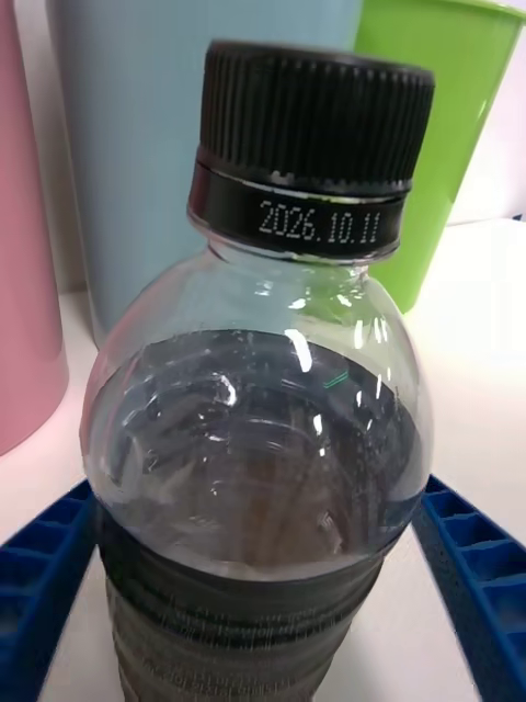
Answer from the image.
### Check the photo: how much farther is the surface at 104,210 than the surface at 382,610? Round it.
About 2 in

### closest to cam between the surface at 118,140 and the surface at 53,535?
The surface at 53,535

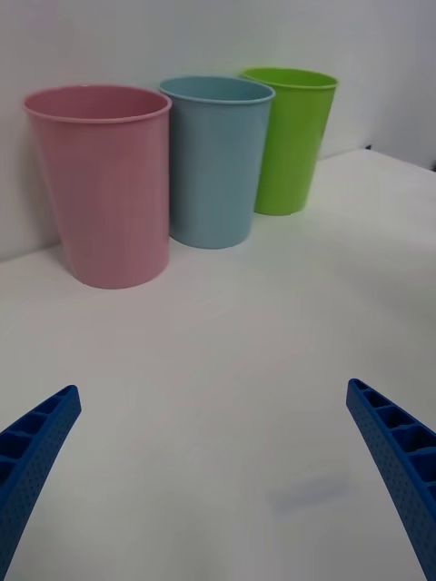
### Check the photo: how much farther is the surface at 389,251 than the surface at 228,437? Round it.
About 10 in

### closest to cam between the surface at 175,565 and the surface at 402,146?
The surface at 175,565

